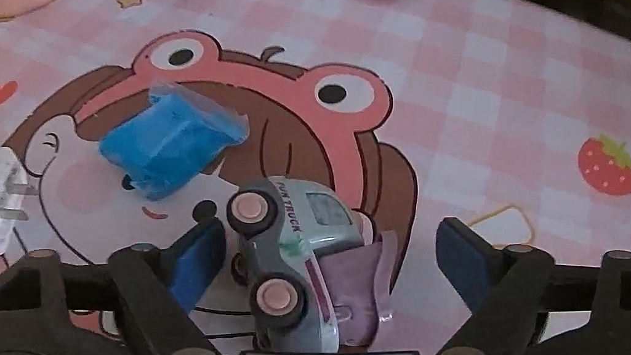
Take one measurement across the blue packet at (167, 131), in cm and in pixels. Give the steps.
True span ~ 3.5 cm
Opposite edges: (145, 109), (205, 169)
Span in the image = sqrt((205 - 145)**2 + (169 - 109)**2) = 85 px
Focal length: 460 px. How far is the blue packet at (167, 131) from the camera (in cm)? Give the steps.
Distance = focal length * true span / span in the image = 460 * 3.5 / 85 = 18.9 cm
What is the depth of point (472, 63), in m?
0.249
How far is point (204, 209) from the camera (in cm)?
17.6
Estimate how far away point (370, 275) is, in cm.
12.3
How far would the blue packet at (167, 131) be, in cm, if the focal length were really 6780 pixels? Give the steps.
Distance = focal length * true span / span in the image = 6780 * 3.5 / 85 = 279.2 cm
